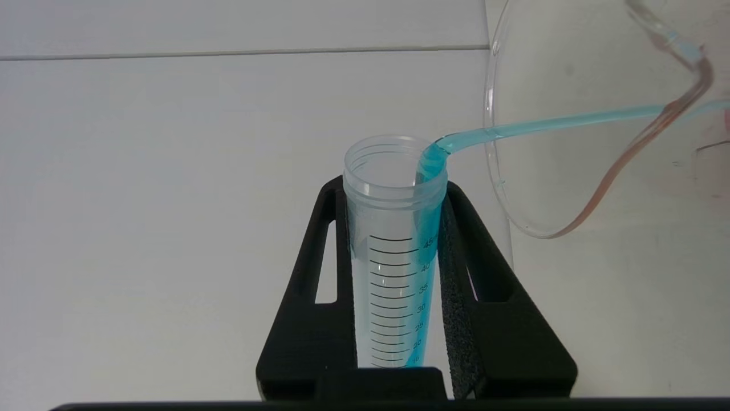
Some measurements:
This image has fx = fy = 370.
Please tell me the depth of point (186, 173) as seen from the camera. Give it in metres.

Roughly 0.368 metres

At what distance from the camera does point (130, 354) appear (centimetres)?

Roughly 33.7 centimetres

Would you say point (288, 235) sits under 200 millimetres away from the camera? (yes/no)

No

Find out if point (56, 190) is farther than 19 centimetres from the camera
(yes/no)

Yes

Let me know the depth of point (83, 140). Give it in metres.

Roughly 0.366 metres

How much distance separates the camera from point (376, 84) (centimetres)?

Roughly 39.5 centimetres

